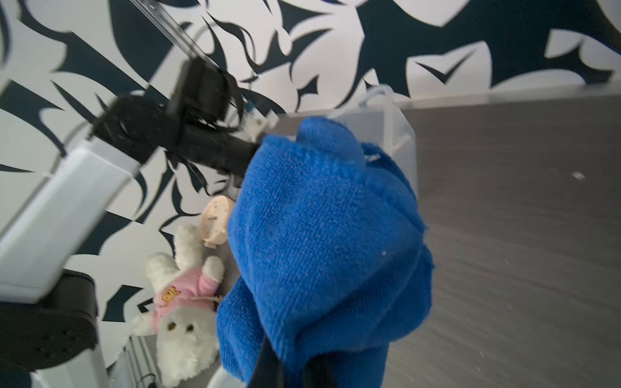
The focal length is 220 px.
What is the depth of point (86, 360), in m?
0.288
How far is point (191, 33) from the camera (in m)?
0.580
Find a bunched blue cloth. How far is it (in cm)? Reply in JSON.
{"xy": [329, 242], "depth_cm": 6.6}
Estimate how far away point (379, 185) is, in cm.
7.3
